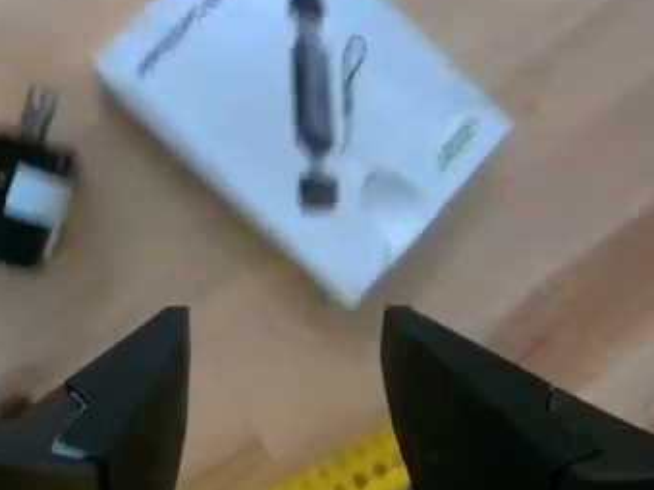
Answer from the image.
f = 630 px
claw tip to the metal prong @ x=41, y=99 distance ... 144 mm
